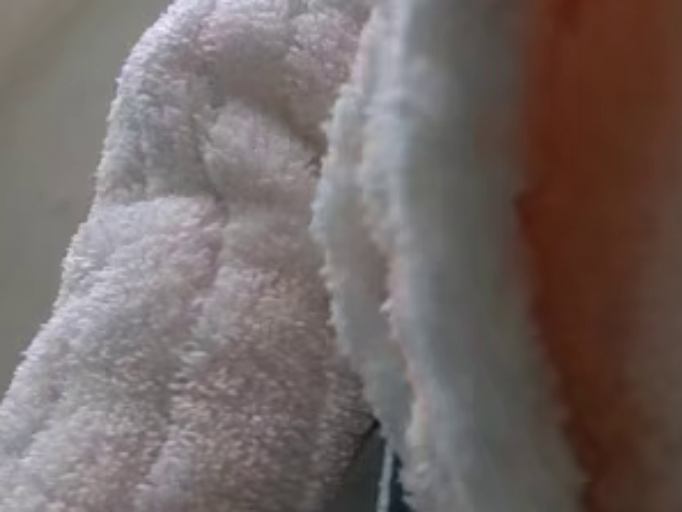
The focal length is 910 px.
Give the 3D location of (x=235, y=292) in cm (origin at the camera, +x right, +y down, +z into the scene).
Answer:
(-1.0, 0.4, 9.5)

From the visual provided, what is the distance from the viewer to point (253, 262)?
0.097 meters

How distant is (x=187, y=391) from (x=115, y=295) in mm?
15

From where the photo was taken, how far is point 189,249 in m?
0.100

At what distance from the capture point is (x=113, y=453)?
83mm

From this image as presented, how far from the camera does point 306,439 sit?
0.269ft

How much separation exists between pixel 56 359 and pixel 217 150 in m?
0.031

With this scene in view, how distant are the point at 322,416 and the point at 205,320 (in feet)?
0.054

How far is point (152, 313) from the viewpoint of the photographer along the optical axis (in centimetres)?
9.3

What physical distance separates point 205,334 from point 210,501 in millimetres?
18

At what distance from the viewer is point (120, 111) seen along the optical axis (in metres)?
0.114

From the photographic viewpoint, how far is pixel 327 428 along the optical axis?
8.3 cm

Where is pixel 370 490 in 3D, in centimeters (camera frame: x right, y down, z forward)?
(0.2, 1.8, 6.7)

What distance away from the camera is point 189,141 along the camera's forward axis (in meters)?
0.110

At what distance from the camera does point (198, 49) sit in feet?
0.368

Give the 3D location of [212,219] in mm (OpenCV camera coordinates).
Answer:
(-14, -4, 103)

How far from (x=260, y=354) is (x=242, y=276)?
0.038 feet
